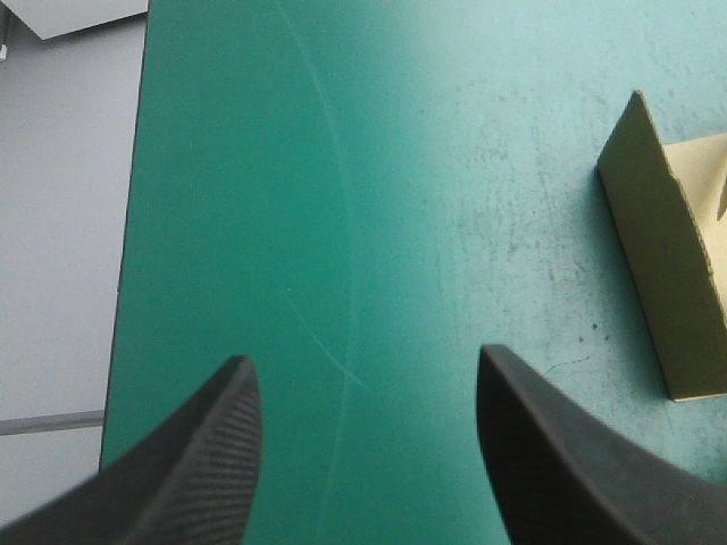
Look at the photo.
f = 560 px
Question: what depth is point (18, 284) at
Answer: around 1119 millimeters

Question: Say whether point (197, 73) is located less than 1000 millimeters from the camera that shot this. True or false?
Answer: true

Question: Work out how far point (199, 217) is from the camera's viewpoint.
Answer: around 476 millimeters

